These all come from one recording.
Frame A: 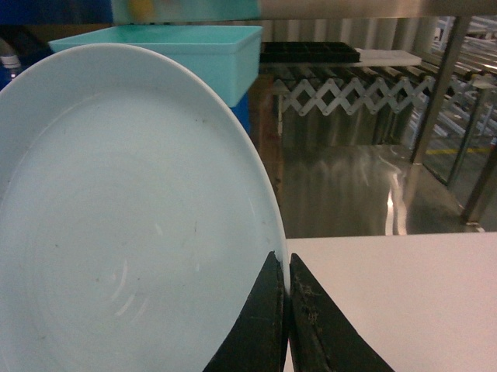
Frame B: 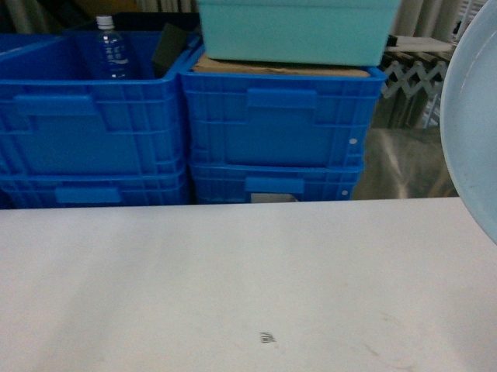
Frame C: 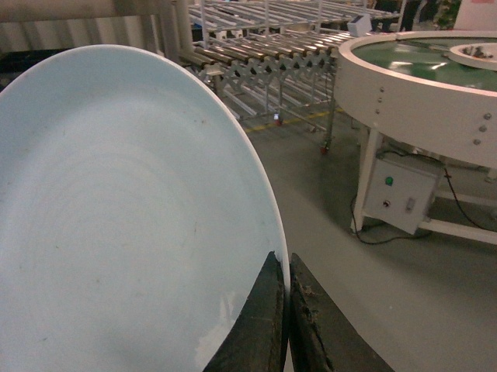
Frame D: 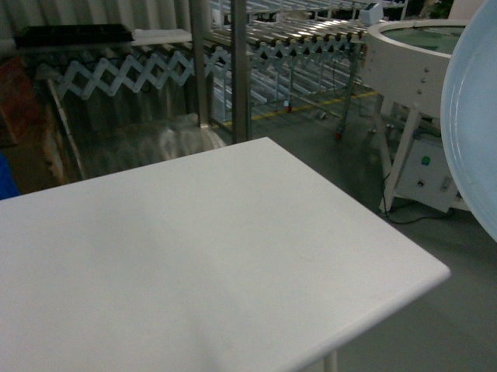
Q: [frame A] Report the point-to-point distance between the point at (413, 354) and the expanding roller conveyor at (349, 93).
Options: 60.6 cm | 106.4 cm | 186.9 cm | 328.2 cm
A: 106.4 cm
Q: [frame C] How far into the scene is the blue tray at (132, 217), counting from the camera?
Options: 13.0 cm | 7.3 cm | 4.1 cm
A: 13.0 cm
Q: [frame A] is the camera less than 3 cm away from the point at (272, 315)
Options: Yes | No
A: No
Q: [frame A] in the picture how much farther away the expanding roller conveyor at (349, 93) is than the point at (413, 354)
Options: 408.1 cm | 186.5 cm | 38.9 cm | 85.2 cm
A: 85.2 cm
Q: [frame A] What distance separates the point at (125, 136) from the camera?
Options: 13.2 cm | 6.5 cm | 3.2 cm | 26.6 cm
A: 13.2 cm
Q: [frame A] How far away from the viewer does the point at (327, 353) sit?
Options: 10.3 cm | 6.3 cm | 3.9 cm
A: 6.3 cm
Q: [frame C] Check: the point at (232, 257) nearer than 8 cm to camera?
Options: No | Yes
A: No
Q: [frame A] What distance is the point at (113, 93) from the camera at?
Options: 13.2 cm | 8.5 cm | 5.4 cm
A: 13.2 cm
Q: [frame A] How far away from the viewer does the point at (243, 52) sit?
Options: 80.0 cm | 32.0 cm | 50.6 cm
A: 50.6 cm
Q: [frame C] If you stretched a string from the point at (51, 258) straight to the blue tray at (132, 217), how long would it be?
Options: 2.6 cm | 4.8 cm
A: 4.8 cm
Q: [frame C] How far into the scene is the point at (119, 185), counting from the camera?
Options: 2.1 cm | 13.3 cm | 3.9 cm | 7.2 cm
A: 13.3 cm
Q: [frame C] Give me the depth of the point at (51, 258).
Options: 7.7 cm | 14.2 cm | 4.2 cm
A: 14.2 cm
